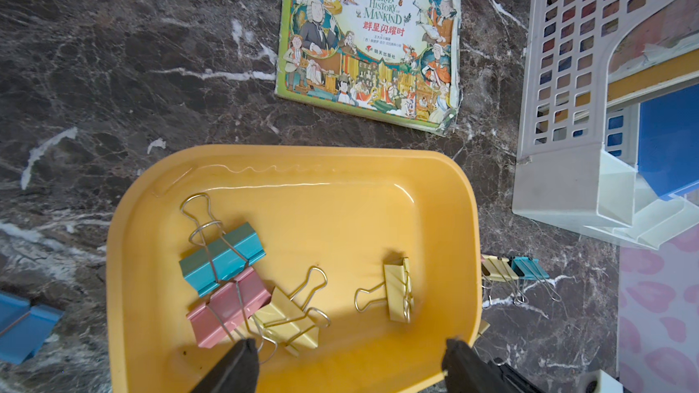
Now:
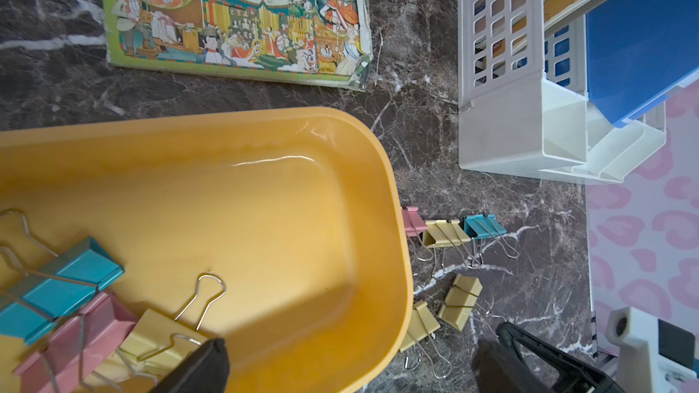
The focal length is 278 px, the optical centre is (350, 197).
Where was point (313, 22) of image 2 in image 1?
[416, 78]
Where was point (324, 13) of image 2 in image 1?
[425, 71]
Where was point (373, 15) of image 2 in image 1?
[459, 76]
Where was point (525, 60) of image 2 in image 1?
[585, 130]
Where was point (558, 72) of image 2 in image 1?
[610, 143]
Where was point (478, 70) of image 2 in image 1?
[538, 131]
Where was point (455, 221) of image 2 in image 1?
[505, 259]
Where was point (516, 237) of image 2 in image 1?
[554, 284]
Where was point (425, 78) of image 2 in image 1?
[492, 131]
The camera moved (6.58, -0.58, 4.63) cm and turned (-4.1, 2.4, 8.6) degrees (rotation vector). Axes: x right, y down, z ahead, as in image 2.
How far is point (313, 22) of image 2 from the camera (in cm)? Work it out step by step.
In image 1: (416, 78)
Lens distortion: small, but non-square pixels can throw off triangulation
Depth ≈ 22.5 cm
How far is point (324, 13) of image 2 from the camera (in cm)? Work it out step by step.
In image 1: (425, 71)
Lens distortion: small, but non-square pixels can throw off triangulation
Depth ≈ 22.9 cm
